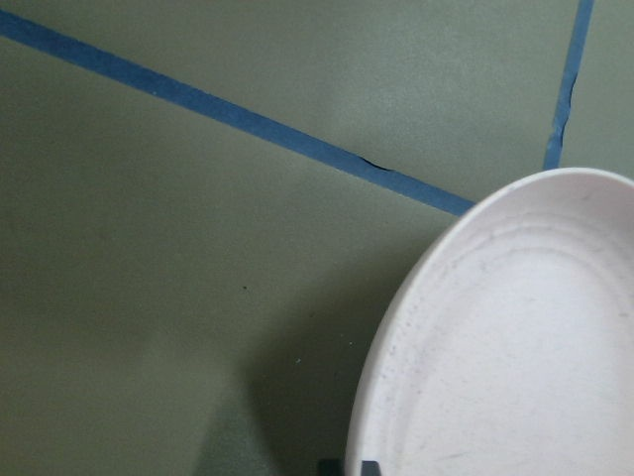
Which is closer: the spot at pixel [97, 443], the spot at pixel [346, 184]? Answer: the spot at pixel [97, 443]
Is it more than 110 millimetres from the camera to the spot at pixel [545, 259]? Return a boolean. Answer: true
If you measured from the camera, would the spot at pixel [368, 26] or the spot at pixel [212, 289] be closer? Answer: the spot at pixel [212, 289]
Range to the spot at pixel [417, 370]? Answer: 184 millimetres
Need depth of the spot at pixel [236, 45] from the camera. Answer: 204 millimetres
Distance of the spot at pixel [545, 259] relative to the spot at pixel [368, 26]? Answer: 141 millimetres
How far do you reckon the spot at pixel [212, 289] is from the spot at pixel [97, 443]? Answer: 74 millimetres
